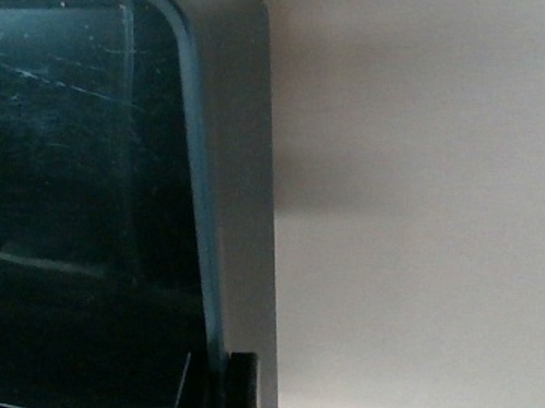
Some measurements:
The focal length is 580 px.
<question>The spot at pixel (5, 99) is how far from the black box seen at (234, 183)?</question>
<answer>About 17.3 cm.</answer>
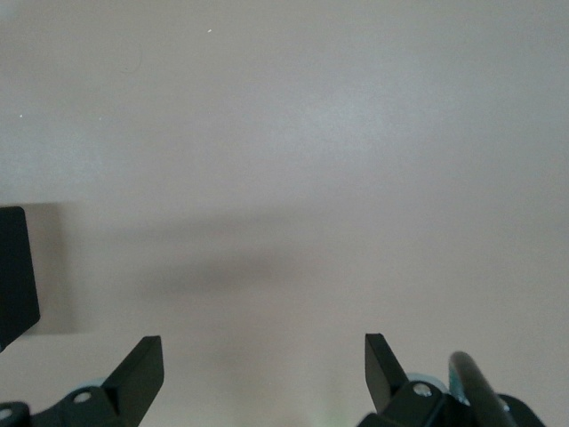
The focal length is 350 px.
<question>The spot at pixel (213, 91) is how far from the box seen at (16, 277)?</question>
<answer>About 46.3 cm.</answer>
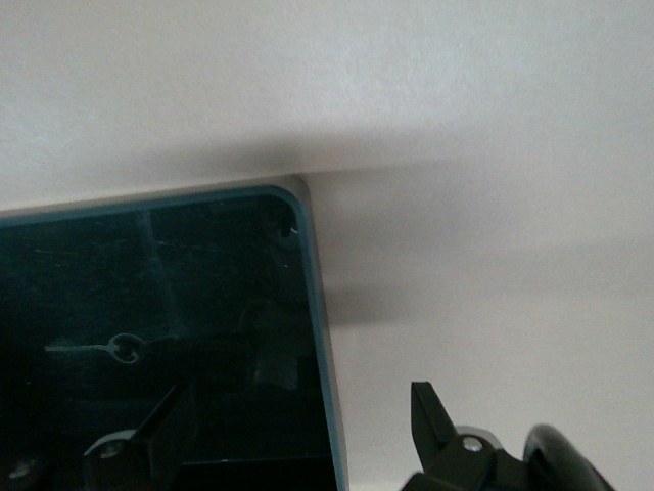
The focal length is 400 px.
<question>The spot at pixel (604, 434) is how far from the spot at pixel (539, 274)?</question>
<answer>About 14.8 cm.</answer>
